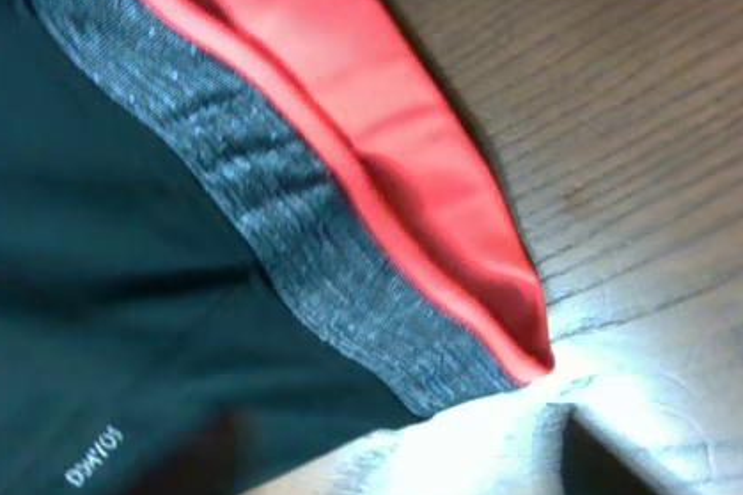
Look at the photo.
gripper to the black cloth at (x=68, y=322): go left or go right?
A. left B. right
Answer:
A
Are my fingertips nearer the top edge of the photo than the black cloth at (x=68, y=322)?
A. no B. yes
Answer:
A
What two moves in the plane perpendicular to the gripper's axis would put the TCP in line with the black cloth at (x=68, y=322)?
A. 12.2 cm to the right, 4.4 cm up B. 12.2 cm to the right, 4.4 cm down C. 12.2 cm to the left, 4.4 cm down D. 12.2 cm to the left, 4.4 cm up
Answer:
C
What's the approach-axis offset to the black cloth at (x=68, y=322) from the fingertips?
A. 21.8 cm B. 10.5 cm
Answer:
B
